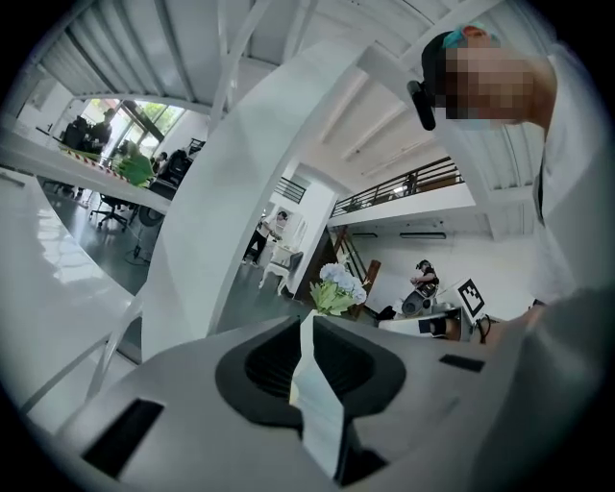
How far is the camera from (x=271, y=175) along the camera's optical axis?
0.35 metres

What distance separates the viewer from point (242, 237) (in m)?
0.36

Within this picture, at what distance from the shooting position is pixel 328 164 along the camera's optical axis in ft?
18.43

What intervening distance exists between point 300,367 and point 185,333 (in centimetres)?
33.9

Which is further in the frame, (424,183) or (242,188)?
(424,183)

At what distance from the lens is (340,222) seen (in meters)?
5.15

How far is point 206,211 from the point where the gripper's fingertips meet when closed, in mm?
353

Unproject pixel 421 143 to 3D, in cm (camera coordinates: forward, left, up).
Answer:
(325.0, -354.2, 317.5)

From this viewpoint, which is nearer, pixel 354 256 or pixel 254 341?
pixel 254 341

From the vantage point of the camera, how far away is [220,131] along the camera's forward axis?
302 mm

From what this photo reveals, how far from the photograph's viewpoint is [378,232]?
421.5 centimetres

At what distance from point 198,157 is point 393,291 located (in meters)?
4.07

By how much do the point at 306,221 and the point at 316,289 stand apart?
302.3cm

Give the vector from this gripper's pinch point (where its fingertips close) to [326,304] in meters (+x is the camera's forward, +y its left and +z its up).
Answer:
(0.256, -0.043, -0.100)

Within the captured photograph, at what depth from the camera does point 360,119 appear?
3.80 m

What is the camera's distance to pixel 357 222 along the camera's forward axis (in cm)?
420.5

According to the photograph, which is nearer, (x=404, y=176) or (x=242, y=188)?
(x=242, y=188)

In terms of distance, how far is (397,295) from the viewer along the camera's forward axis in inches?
121.72

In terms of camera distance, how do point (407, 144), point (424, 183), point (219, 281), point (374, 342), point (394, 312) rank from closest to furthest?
point (374, 342) < point (219, 281) < point (424, 183) < point (394, 312) < point (407, 144)

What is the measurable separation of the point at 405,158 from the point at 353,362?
6.13 metres

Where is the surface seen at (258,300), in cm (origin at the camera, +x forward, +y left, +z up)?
(218.9, 78.2, -87.2)

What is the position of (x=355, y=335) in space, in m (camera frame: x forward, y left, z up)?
(0.070, -0.026, -0.049)

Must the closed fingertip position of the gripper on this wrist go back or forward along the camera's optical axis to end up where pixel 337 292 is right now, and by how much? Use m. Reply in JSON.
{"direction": "forward", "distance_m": 0.252}

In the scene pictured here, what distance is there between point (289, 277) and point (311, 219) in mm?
1267

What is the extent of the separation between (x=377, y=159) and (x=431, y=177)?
319.6cm

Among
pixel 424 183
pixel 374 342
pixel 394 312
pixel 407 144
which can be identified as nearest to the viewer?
pixel 374 342

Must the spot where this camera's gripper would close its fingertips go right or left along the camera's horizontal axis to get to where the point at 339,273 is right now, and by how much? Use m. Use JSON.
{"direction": "right", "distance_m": 0.076}
